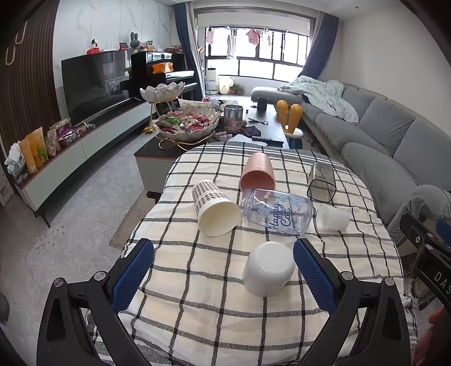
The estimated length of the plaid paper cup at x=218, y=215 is four inches.
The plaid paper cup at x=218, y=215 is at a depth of eleven inches.
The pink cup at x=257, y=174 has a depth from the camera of thirteen inches.
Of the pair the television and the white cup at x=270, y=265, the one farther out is the television.
